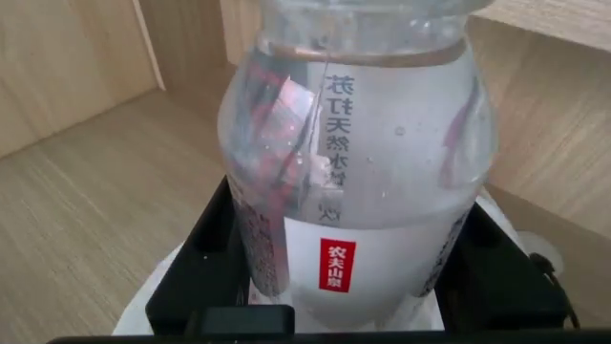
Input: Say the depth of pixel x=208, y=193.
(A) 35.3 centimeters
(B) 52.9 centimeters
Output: A
